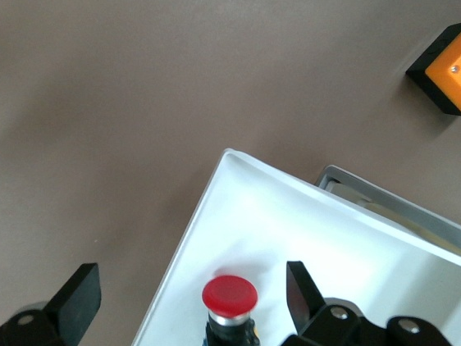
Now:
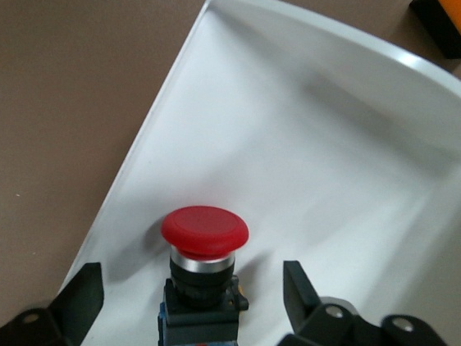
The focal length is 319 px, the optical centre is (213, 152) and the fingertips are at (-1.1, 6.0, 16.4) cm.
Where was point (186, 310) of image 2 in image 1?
out of view
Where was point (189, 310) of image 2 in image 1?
[222, 345]
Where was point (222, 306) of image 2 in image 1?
[243, 343]
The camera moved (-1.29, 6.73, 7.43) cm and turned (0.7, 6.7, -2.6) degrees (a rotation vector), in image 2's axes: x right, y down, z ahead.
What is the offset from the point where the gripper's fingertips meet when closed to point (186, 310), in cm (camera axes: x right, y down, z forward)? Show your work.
In image 1: out of view, so can't triangulate
Depth by eye ~ 14.4 cm
Right of the camera = (x - centre x) * depth / focal length = (186 - 213) * 14.4 / 319 = -1.2 cm
Down from the camera = (y - centre y) * depth / focal length = (310 - 152) * 14.4 / 319 = 7.1 cm
From the fingertips = (right, down, depth) - fingertips = (-1.2, 7.1, 14.4) - (-1.1, 6.0, 16.4) = (-0.1, 1.1, -2.0) cm
Between the fingers? maybe
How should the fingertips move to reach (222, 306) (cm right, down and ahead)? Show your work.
In image 1: (243, 343)
Lens distortion: too large to triangulate
Depth by eye ~ 14.7 cm
Right of the camera = (x - centre x) * depth / focal length = (222 - 213) * 14.7 / 319 = 0.4 cm
Down from the camera = (y - centre y) * depth / focal length = (306 - 152) * 14.7 / 319 = 7.1 cm
From the fingertips = (right, down, depth) - fingertips = (0.4, 7.1, 14.7) - (-1.1, 6.0, 16.4) = (1.5, 1.1, -1.7) cm
Between the fingers? maybe
